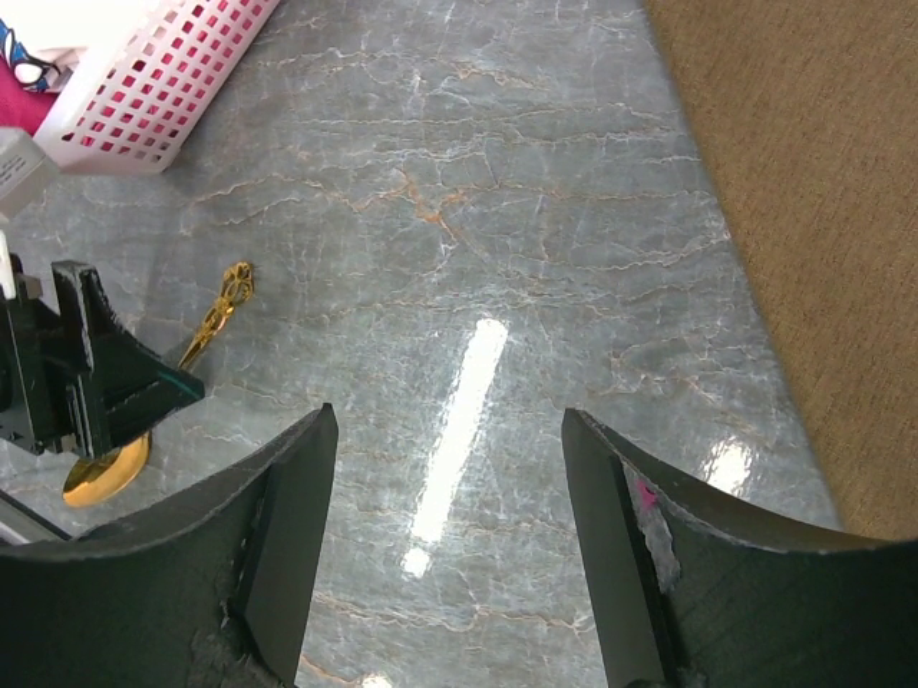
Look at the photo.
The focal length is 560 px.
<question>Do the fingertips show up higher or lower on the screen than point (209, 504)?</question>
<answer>higher</answer>
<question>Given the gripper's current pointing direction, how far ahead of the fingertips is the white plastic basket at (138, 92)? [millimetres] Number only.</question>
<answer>227</answer>
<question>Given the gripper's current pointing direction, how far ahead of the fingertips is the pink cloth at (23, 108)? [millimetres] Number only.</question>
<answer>234</answer>
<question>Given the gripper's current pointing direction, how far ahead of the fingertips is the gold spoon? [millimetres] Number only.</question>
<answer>93</answer>
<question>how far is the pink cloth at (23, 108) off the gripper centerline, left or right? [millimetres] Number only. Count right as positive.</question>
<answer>-247</answer>
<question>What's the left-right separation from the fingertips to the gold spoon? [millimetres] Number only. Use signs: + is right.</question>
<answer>-234</answer>
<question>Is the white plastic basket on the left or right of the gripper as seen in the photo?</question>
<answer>left</answer>
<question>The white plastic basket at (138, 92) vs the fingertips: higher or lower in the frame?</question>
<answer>higher</answer>
